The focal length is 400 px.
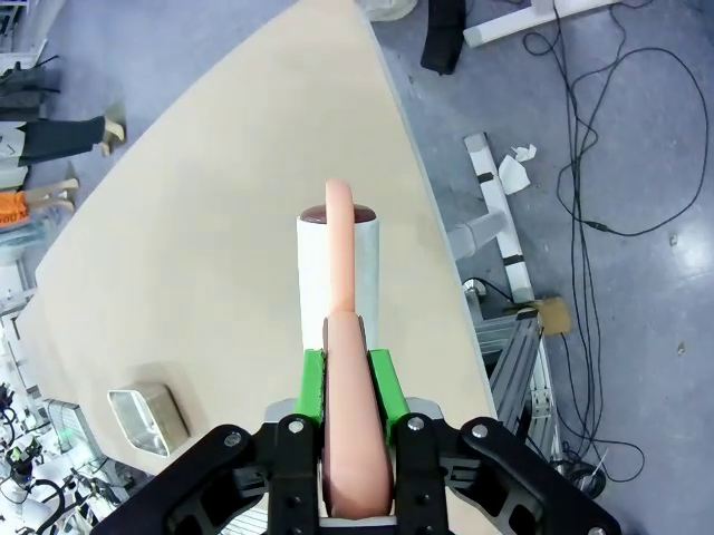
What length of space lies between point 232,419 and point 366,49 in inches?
19.61

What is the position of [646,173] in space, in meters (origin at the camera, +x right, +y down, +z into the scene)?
(0.802, -0.281, 0.895)

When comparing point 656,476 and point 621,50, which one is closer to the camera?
point 621,50

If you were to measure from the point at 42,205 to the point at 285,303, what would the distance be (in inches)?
123.24

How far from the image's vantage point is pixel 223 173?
1.428ft

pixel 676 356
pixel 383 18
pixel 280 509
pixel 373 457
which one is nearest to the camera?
pixel 280 509

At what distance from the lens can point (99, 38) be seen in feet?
7.34

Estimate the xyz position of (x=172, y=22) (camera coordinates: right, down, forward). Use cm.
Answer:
(-103.1, -139.9, 176.7)

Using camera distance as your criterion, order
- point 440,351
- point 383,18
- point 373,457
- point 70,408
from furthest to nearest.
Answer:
point 70,408, point 383,18, point 440,351, point 373,457

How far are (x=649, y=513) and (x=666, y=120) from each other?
1363mm

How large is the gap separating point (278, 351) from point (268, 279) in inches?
3.39

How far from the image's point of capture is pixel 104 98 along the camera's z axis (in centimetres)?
224.9

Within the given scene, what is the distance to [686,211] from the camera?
33.56 inches

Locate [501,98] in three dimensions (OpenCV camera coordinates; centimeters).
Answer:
(42.6, -52.1, 106.8)

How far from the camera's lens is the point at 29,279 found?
3980 millimetres

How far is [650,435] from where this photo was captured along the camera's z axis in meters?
1.01

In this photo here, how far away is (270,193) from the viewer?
1.336 feet

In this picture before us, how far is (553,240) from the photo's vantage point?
108.6 cm

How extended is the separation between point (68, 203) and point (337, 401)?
3168 mm

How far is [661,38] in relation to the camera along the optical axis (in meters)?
0.75

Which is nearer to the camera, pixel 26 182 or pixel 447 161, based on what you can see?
pixel 447 161

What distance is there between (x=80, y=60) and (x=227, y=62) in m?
3.34

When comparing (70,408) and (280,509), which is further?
(70,408)
